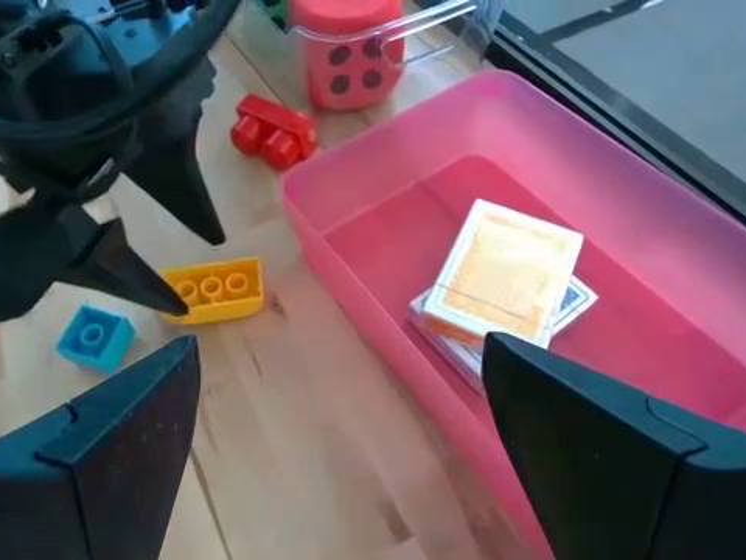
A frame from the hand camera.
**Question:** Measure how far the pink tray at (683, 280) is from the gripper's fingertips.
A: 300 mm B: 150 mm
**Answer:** A

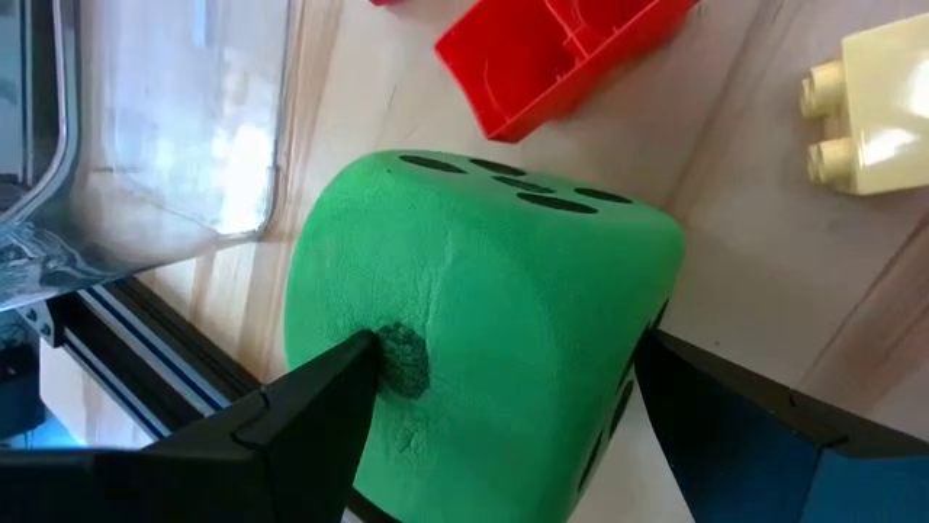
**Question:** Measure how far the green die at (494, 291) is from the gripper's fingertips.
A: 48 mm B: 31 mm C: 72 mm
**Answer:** B

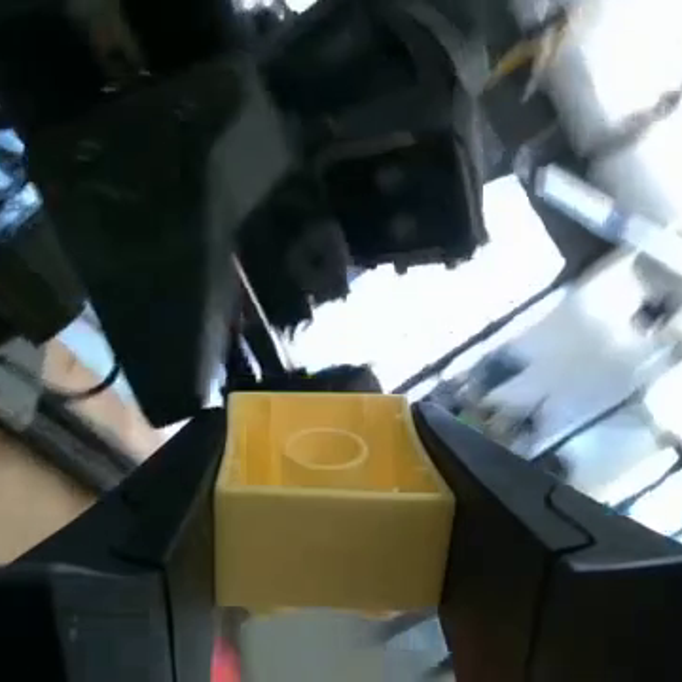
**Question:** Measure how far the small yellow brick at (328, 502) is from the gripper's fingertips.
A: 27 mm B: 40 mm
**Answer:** A

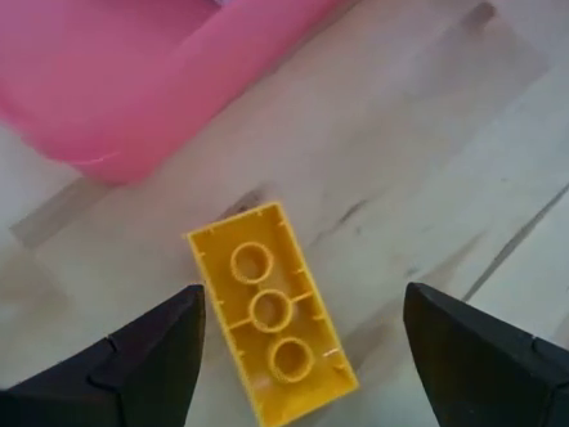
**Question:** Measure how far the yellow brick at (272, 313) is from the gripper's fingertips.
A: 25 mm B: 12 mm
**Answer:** A

